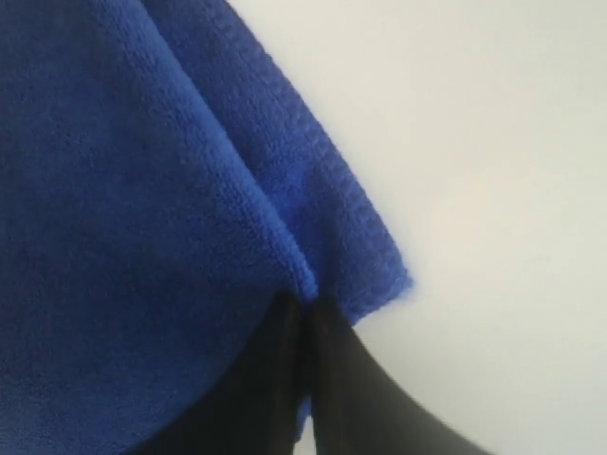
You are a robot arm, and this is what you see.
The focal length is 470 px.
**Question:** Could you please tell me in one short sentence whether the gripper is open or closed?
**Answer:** The gripper's dark fingertips look closed, or very nearly so.

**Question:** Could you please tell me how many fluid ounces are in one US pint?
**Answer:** 16 US fluid ounces

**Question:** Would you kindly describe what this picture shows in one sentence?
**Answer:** A dark gripper is at the edge of a folded blue cloth lying on a plain, pale surface.

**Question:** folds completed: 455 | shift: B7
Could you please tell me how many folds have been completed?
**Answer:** 455 folds have been completed.

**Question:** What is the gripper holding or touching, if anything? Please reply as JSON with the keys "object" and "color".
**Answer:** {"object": "folded cloth", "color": "blue"}

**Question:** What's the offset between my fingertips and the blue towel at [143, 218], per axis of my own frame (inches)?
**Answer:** left 1.7 inches, up 1.0 inches, forward 0.7 inches

